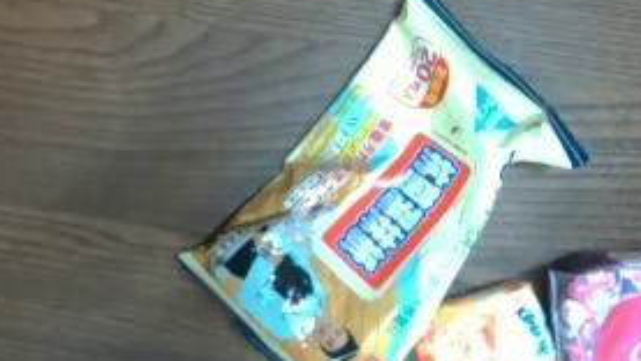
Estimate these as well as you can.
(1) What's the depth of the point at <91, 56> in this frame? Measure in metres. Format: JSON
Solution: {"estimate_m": 0.444}
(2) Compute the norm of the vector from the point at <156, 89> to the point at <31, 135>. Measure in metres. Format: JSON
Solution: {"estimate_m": 0.079}
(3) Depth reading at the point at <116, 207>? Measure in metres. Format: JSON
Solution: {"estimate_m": 0.444}
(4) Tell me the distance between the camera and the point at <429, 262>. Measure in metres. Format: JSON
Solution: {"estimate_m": 0.408}
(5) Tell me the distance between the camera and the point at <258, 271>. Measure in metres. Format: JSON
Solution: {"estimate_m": 0.407}
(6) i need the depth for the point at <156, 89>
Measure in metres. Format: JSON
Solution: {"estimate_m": 0.446}
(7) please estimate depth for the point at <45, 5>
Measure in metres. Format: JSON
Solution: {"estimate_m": 0.443}
